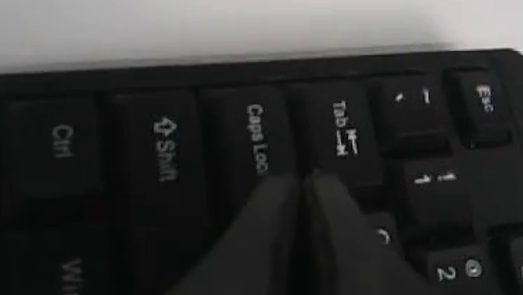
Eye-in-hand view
Q: Does the keyboard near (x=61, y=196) lie closer than 0.03 m to the tips of the claw?
A: no
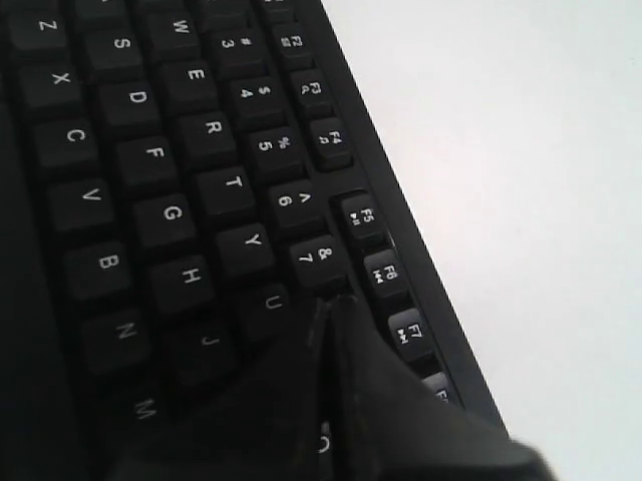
Q: Does the keyboard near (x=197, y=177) lie closer than 0.085 m to the tips of the claw?
A: yes
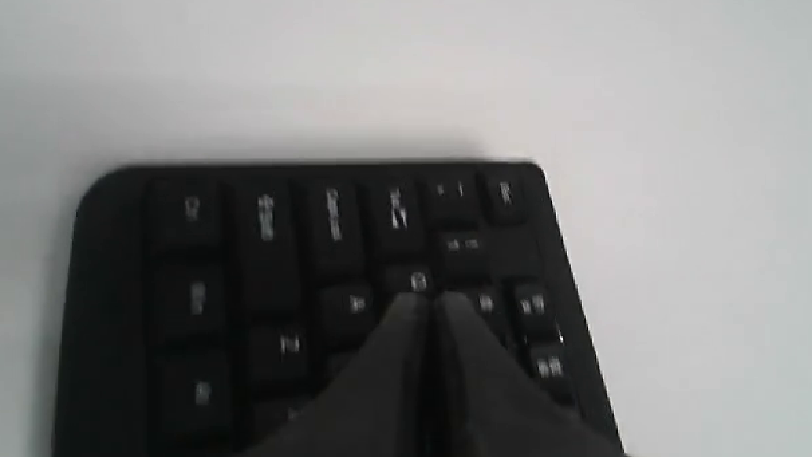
Q: Does the keyboard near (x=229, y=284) lie closer than 0.028 m to the tips of the claw?
A: no
